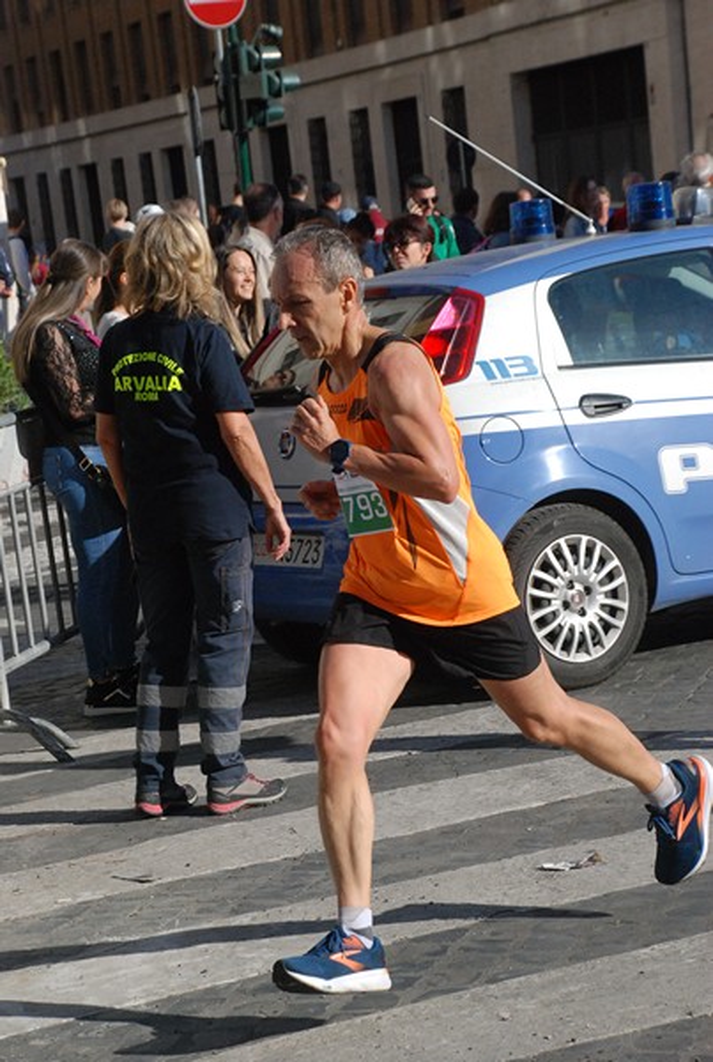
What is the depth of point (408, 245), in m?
12.258
